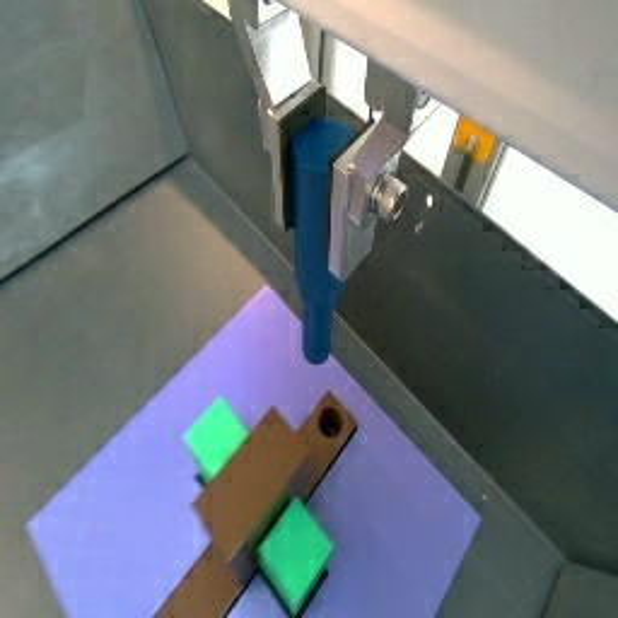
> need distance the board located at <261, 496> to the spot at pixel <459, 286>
20.9 cm
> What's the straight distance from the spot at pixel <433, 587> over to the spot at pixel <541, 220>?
24.7 cm
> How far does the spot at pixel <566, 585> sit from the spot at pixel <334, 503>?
19.7 cm
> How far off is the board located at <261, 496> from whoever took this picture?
20.0 cm
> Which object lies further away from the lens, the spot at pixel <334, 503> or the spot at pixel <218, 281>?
the spot at pixel <218, 281>
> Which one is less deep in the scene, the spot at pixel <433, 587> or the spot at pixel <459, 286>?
the spot at pixel <433, 587>
